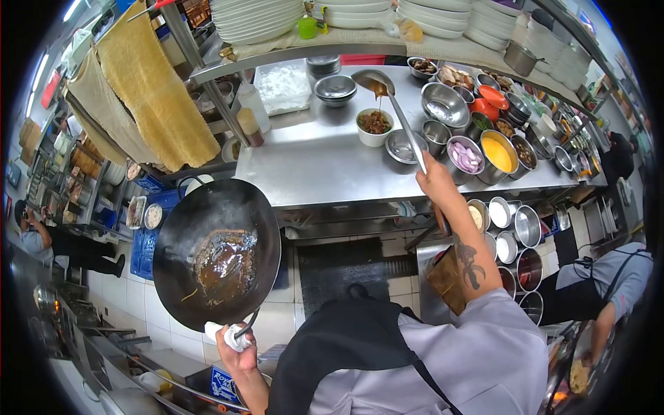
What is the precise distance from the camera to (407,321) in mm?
352

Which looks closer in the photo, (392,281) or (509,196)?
(509,196)

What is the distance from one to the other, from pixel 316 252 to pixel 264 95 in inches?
41.27

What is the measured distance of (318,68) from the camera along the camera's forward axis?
2.774 ft

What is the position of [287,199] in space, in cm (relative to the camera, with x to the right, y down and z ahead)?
(-15.3, -1.2, 71.3)

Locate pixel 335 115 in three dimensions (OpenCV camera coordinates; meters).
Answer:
(0.013, -0.381, 0.876)

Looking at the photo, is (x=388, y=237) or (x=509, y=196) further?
(x=388, y=237)

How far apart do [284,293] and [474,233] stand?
1.256 m

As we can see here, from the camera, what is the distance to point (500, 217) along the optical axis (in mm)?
641

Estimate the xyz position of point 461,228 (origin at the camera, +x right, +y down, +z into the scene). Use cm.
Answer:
(24.9, 4.9, 36.0)

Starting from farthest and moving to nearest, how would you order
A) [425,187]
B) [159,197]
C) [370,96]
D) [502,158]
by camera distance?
[159,197] → [370,96] → [502,158] → [425,187]

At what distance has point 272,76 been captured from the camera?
0.935 m

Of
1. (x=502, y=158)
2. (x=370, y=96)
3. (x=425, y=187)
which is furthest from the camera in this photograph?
(x=370, y=96)

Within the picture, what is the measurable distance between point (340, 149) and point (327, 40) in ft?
1.437

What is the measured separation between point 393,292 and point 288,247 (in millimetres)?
784

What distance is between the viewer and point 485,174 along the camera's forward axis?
690mm

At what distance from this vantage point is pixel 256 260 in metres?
0.543

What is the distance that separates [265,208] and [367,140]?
0.428 metres

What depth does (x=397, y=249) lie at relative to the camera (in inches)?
56.26

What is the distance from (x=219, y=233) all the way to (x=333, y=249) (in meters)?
0.954

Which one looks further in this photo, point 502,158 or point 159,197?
point 159,197

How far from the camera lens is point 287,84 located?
90.8cm

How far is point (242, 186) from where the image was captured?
590 millimetres
